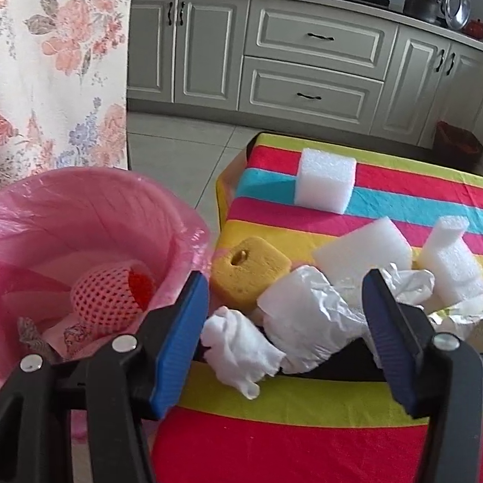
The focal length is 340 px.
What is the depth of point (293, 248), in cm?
36.1
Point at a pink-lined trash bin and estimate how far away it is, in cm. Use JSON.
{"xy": [12, 260], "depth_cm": 27.2}
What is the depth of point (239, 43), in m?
1.59
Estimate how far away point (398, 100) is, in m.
1.68
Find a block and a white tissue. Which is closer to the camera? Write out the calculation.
Block: at (325, 177), depth ≈ 39.2 cm
White tissue: at (240, 354), depth ≈ 20.2 cm
Depths: 20.2 < 39.2
Closer: white tissue
